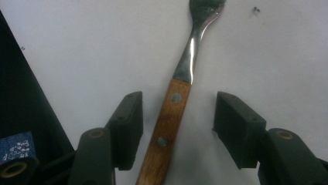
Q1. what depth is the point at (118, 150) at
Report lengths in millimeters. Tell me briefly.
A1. 69 mm from the camera.

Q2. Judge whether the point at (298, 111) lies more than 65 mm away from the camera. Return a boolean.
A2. True

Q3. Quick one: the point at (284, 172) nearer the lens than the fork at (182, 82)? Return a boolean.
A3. True

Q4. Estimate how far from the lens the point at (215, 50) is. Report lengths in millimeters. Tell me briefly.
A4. Somewhere near 114 mm.

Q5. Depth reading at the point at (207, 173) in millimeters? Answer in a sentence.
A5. The point at (207, 173) sits about 108 mm away.

